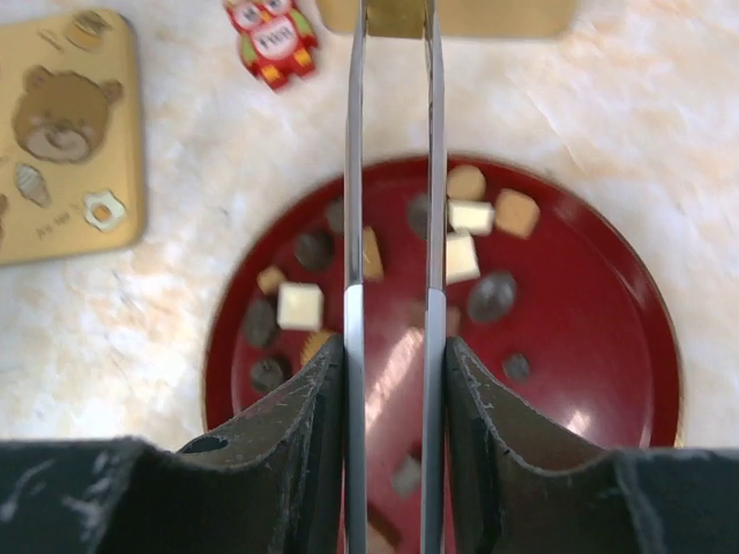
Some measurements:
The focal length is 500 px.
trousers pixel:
can't see any trousers
farther from lens, the spot at pixel (38, 167) or the spot at pixel (616, 172):
the spot at pixel (38, 167)
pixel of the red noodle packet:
not found
plate (x, y):
(592, 346)
estimated depth of the spot at pixel (113, 121):
38.1 cm
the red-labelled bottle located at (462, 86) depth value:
not visible
